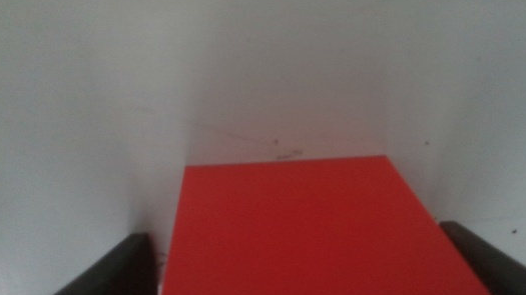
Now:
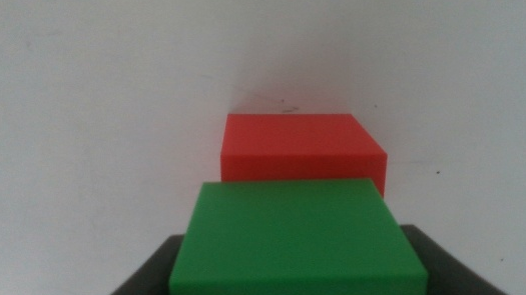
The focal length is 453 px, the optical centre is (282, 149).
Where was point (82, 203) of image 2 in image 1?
out of view
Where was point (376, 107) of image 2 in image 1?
[427, 144]
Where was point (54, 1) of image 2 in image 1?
out of view
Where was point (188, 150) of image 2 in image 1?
[123, 225]
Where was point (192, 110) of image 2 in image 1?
[124, 164]
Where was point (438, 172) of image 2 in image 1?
[514, 232]
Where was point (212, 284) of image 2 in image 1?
moved
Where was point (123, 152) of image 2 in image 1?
[13, 235]
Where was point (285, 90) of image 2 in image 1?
[279, 124]
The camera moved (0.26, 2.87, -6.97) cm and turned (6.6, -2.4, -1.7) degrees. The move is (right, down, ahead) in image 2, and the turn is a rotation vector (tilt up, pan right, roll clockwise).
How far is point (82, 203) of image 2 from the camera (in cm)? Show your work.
Same point in image 1: out of view, so can't triangulate
Estimated depth ≈ 17.7 cm
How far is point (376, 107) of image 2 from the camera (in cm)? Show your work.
Same point in image 1: (427, 144)
Lens distortion: small
Corrected for the turn = (427, 144) rotated by (-6.6, 2.4, 1.7) degrees = (448, 201)
Parallax in y = 201 - 107 = 94 px
Pixels from centre = 201 - 149 = 52 px
Depth = (focal length · move down - pixels from centre · move ahead) / parallax = (453 · 2.87 - 52 · (-6.97)) / 94 = (1300.11 - (-362.44)) / 94 = 1662.55 / 94 = 17.7 cm
